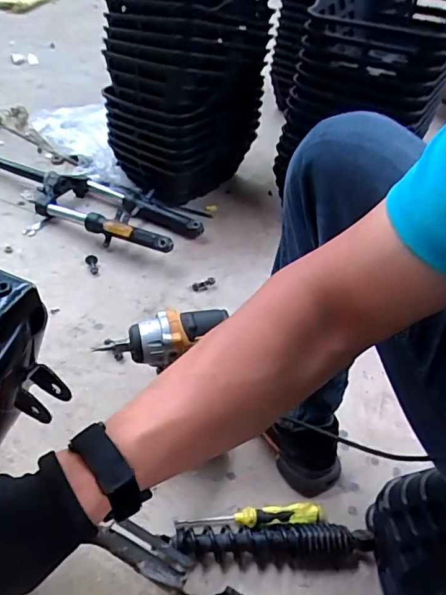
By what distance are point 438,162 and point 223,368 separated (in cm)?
17.6

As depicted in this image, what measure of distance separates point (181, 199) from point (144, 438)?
0.95m

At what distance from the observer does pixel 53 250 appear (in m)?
1.07

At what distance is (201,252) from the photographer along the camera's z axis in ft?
3.58

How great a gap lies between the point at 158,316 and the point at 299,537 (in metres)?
0.34

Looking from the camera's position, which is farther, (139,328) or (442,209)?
(139,328)

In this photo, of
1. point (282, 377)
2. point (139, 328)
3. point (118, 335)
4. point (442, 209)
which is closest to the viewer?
point (442, 209)

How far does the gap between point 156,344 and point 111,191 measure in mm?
785

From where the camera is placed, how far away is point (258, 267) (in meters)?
1.07

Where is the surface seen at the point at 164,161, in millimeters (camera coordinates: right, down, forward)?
(-136, -305, 1114)

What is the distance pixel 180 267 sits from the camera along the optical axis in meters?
1.05

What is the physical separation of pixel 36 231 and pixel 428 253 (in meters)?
0.99

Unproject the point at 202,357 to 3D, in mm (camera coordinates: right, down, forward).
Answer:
(-15, 43, 331)

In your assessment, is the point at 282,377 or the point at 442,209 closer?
the point at 442,209

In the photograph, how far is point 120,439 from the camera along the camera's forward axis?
0.977 feet

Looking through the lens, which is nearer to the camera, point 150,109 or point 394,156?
point 394,156

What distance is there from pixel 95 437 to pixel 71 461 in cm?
2.1

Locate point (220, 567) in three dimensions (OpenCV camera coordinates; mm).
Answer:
(-3, 355, 601)

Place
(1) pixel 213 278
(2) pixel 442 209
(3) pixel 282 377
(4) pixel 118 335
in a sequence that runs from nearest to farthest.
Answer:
1. (2) pixel 442 209
2. (3) pixel 282 377
3. (4) pixel 118 335
4. (1) pixel 213 278

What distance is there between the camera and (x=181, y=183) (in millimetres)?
1149

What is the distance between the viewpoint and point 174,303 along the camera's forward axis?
0.98 m

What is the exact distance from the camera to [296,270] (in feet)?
1.17

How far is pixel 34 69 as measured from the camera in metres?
1.87
